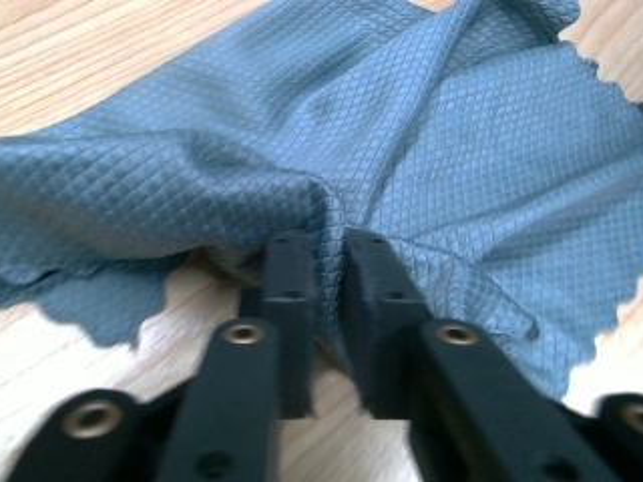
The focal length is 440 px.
I need to know which of the spot at pixel (87,374) and the spot at pixel (587,334) is farther from the camera.
The spot at pixel (587,334)
Distance of the spot at pixel (123,270) relative to the spot at pixel (298,296)?
5.5 centimeters
Tell me how far into the scene the spot at pixel (205,45) sits, measured from the camera.
13.1 centimeters
I'm trying to tell which is farther from the camera, the spot at pixel (123,270) or the spot at pixel (262,358).
The spot at pixel (123,270)
I want to know how far the spot at pixel (87,374) is from the spot at pixel (262,358).
6.1 centimeters
Would you say the spot at pixel (298,296) sits under 20 centimeters away from the camera? (yes/no)
Yes
Say the depth of the spot at pixel (193,244).
9.3 centimeters
